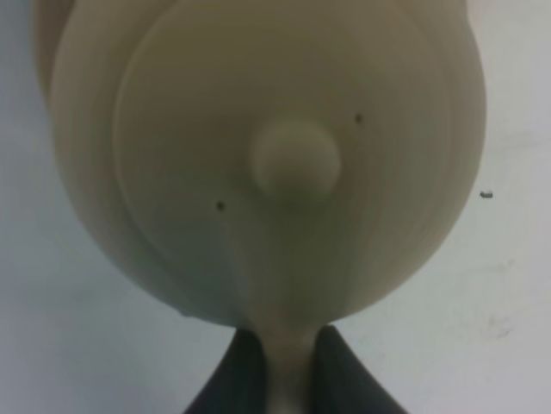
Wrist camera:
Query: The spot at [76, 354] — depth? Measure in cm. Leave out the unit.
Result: 18.4
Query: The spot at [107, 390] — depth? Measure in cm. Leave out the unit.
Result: 19.2
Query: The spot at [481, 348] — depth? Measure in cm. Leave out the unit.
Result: 20.5
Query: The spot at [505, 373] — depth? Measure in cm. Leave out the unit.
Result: 21.3
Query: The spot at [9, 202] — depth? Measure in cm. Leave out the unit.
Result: 15.5
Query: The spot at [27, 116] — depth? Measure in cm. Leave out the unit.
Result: 14.5
